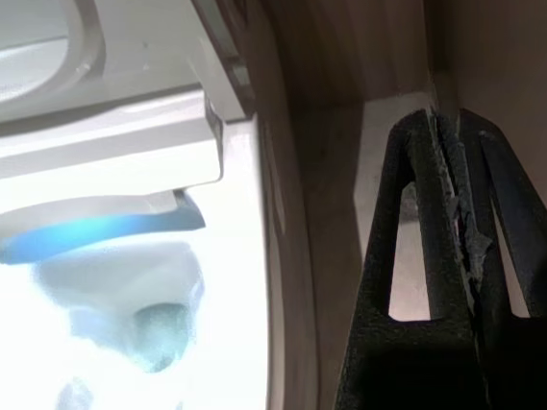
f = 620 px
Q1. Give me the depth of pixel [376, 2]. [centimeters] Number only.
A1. 83.0

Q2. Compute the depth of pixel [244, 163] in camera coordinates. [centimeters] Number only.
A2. 56.1

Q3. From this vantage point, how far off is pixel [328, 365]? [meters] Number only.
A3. 0.867

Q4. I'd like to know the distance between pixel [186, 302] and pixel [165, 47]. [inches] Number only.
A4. 13.9

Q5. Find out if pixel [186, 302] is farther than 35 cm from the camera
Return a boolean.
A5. true

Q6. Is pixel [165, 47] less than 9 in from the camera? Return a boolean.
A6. false

